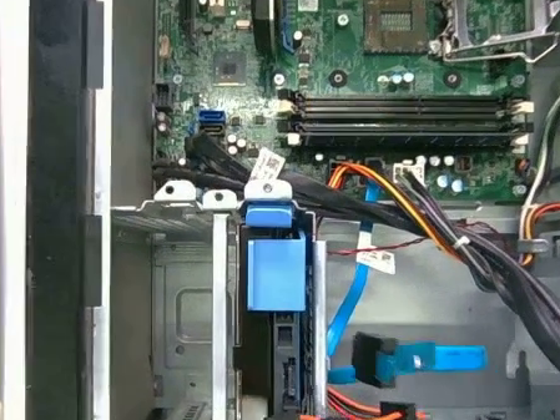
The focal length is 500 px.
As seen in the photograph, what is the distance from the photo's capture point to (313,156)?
32.6 centimetres

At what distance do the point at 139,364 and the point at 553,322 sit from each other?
0.731 feet

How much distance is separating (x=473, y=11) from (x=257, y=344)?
0.276 m

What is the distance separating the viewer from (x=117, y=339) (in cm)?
24.9

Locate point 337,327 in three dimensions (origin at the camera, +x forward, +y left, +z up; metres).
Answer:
(0.268, -0.031, -0.064)

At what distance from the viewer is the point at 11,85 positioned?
13.94 inches

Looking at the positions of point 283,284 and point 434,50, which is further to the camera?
point 434,50

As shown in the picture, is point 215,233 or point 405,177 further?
point 405,177

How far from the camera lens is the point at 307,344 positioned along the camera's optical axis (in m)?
0.192

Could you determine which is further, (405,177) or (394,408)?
(405,177)

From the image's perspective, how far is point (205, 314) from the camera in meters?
0.333

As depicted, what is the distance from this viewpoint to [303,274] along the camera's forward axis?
0.183 m

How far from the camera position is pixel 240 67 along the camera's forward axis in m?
0.335

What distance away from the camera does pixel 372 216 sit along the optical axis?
0.894 ft

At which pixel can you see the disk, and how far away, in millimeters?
(277, 274), 182 millimeters

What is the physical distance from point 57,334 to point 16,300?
0.688ft

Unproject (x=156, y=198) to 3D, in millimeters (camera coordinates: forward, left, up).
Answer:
(184, 46, 4)

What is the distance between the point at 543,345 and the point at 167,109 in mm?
253
